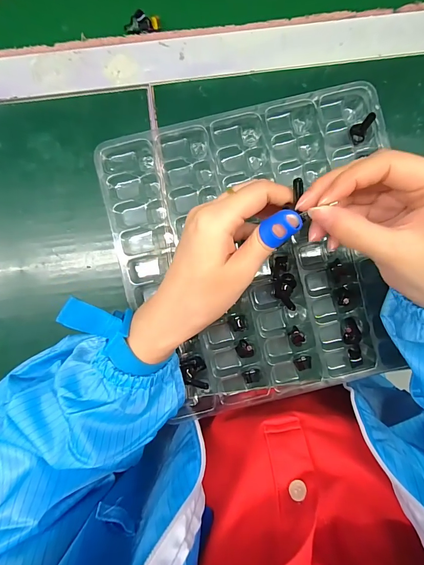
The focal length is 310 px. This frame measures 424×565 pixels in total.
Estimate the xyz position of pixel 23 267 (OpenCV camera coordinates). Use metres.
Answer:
(-0.175, -0.016, 0.311)

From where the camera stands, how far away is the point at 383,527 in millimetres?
185

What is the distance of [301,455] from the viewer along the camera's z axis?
0.226m

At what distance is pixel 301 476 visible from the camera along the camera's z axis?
212mm

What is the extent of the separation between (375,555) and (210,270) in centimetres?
18.8

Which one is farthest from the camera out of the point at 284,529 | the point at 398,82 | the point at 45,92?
the point at 45,92

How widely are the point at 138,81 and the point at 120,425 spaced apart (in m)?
0.299

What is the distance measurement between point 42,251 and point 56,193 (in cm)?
5.6

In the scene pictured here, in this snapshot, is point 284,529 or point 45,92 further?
point 45,92

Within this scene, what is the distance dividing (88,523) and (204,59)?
389mm

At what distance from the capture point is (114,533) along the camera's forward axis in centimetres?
23.3

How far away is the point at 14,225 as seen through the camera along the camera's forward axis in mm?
311

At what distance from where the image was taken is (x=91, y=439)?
21.6 cm

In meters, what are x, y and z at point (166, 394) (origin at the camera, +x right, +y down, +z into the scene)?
(-0.033, 0.087, 0.252)

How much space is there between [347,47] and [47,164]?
305mm

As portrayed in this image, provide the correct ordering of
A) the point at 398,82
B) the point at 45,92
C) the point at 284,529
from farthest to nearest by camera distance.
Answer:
the point at 45,92 → the point at 398,82 → the point at 284,529

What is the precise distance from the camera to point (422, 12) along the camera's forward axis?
265 millimetres

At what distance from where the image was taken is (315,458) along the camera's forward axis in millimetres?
226

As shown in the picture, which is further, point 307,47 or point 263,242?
point 307,47

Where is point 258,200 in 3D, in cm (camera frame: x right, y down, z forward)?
(3.0, -5.3, 19.2)

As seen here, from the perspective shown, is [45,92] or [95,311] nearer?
[95,311]

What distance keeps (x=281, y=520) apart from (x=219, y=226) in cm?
18.5

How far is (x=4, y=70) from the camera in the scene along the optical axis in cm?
29.9
